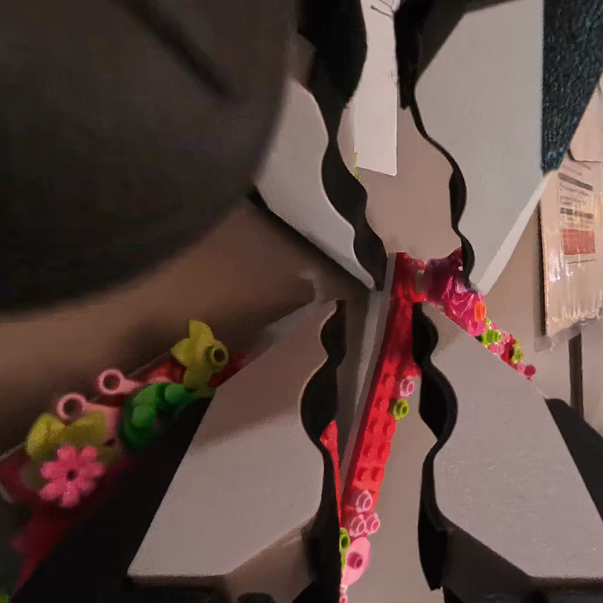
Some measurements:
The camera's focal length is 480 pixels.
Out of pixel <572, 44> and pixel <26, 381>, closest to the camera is pixel <572, 44>.
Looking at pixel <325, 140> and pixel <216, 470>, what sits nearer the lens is pixel <216, 470>.
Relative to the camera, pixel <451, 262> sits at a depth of 150 mm.
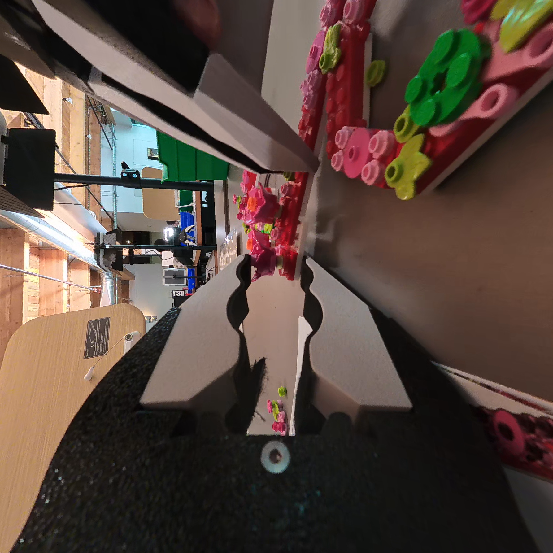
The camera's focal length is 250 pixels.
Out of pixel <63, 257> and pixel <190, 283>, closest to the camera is pixel <190, 283>.
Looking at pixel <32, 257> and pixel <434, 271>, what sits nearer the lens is pixel <434, 271>.
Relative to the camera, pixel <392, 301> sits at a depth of 94 mm.
